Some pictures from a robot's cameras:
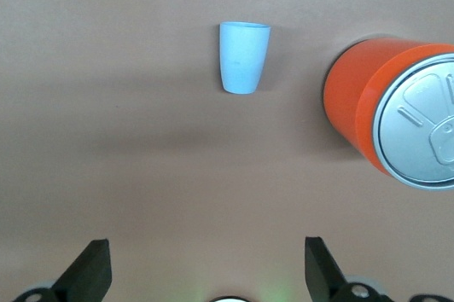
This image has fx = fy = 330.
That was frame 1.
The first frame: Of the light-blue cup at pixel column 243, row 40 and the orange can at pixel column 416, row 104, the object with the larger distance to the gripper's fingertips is the light-blue cup.
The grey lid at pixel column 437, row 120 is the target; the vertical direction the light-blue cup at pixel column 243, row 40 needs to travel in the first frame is down.
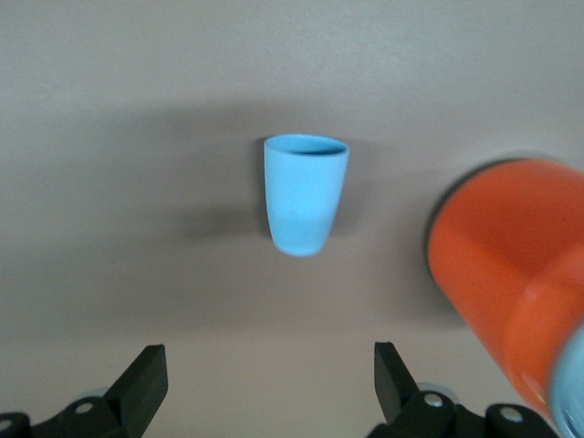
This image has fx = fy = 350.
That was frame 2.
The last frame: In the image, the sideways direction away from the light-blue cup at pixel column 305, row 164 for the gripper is left.
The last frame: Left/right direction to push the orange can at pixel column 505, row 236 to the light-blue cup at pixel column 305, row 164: left.
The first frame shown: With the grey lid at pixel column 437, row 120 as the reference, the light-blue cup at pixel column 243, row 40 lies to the left in the picture.
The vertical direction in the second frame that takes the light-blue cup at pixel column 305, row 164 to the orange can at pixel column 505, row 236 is down.
